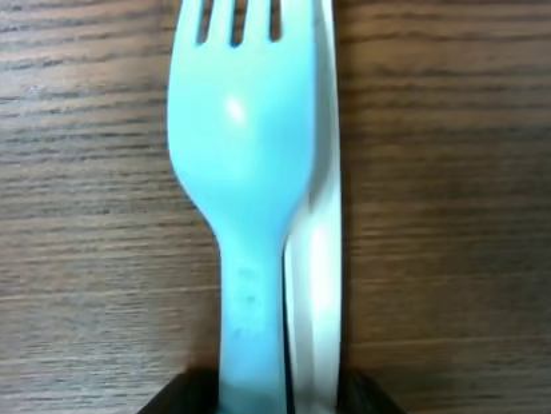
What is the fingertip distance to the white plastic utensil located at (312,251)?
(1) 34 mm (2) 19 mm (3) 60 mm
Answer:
1
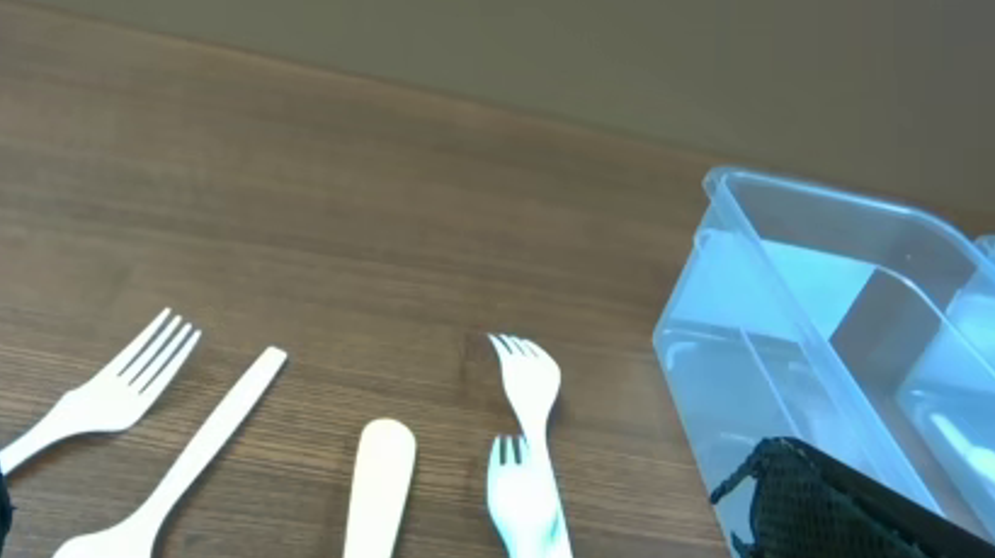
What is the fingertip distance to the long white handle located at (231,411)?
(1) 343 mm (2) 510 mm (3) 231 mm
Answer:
3
